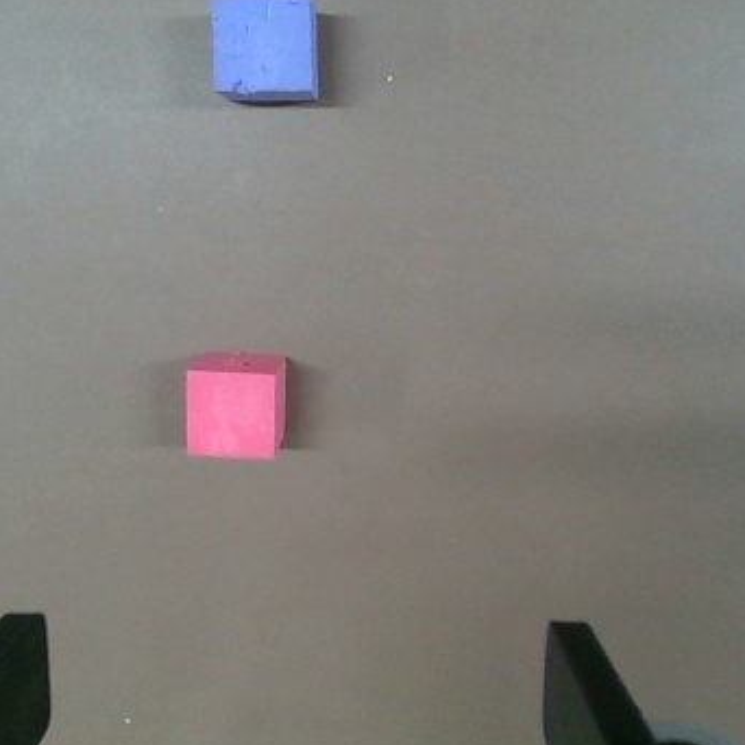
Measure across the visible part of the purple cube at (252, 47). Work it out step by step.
Physical size ≈ 6.6 cm
Endpoints: (212, 47), (319, 47)
Size in pixels = 319 - 212 = 107 px
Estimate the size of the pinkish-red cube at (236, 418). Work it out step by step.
Physical size ≈ 7.2 cm
Endpoints: (236, 353), (236, 458)
Size in pixels = 458 - 353 = 105 px
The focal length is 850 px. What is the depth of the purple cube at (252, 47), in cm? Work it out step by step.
Distance = focal length · physical size / size in pixels = 850 · 6.6 / 107 = 52.4 cm
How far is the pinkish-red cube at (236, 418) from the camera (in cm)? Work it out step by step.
Distance = focal length · physical size / size in pixels = 850 · 7.2 / 105 = 58.3 cm
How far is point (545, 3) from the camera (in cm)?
56.2
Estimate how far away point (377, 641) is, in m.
0.652
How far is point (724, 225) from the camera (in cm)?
58.5
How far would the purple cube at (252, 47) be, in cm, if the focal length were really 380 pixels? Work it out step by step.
Distance = focal length · physical size / size in pixels = 380 · 6.6 / 107 = 23.4 cm
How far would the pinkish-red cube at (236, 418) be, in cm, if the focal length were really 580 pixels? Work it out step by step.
Distance = focal length · physical size / size in pixels = 580 · 7.2 / 105 = 39.8 cm
